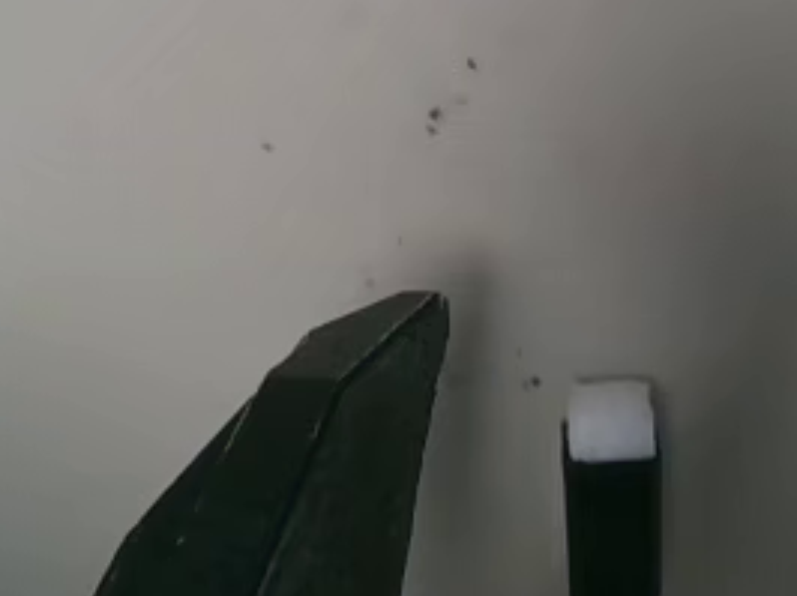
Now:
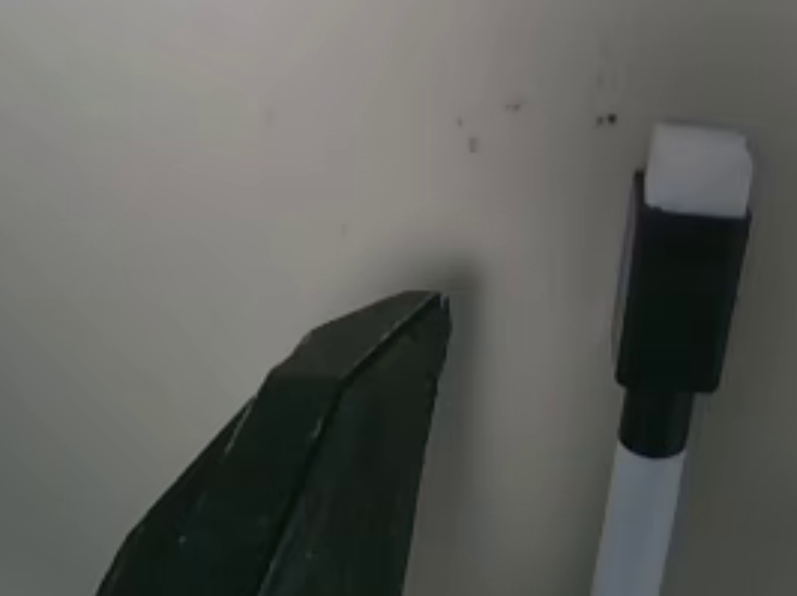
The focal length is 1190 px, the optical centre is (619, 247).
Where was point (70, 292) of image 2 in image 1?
[78, 563]
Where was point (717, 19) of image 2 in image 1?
[602, 264]
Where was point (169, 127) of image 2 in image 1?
[144, 416]
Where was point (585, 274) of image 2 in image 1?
[526, 488]
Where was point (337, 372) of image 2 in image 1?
on the gripper
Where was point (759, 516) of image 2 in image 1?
out of view
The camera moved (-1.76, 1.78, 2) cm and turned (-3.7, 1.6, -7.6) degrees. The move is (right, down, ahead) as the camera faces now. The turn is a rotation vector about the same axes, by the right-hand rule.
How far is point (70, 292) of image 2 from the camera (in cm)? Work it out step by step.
Same point in image 1: (78, 563)
Lens distortion: small
With the camera's turn undone = (78, 563) rotated by (3.7, -1.6, 7.6) degrees = (13, 410)
Disparity in y = 410 - 292 = 118 px
Pixels from centre = 410 - 247 = 163 px
Depth = (focal length · move down - pixels from centre · move ahead) / disparity = (1190 · 1.78 - 163 · 2) / 118 = (2118.2 - 326) / 118 = 1792.2 / 118 = 15.2 cm
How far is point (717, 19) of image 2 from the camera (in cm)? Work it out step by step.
Same point in image 1: (602, 264)
Lens distortion: small
With the camera's turn undone = (602, 264) rotated by (3.7, -1.6, 7.6) degrees = (572, 183)
Disparity in y = 183 - 19 = 164 px
Pixels from centre = 183 - 247 = -64 px
Depth = (focal length · move down - pixels from centre · move ahead) / disparity = (1190 · 1.78 - (-64) · 2) / 164 = (2118.2 - (-128)) / 164 = 2246.2 / 164 = 13.7 cm
